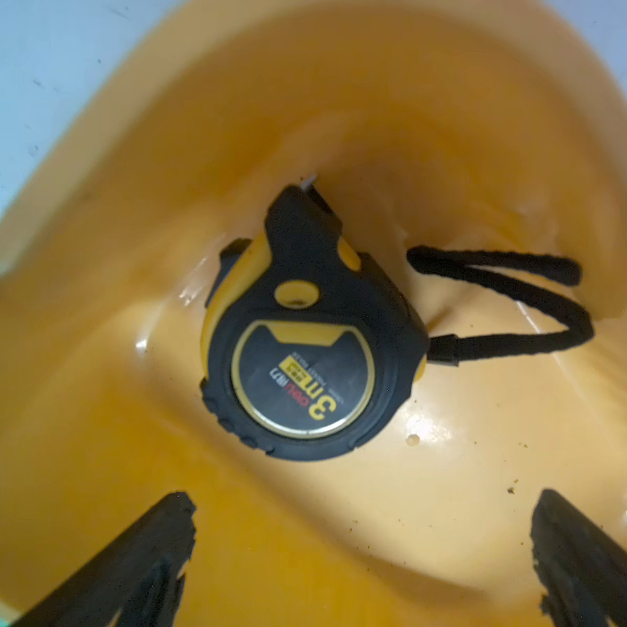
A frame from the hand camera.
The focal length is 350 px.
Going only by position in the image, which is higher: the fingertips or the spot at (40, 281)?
The spot at (40, 281).
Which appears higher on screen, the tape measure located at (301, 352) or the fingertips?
The tape measure located at (301, 352).
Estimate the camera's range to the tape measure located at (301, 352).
About 98 millimetres.
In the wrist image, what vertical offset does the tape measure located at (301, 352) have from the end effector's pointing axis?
Up by 34 millimetres.
